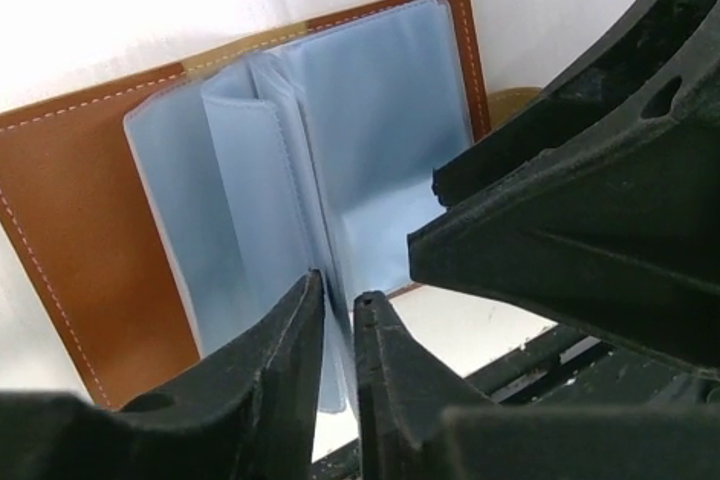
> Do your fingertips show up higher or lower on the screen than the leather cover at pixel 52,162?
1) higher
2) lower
2) lower
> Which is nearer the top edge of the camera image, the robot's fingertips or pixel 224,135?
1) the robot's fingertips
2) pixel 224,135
2) pixel 224,135
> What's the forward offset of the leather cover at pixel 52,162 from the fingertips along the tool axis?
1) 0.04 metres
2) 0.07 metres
1) 0.04 metres
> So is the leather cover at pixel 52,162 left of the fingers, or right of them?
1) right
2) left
2) left
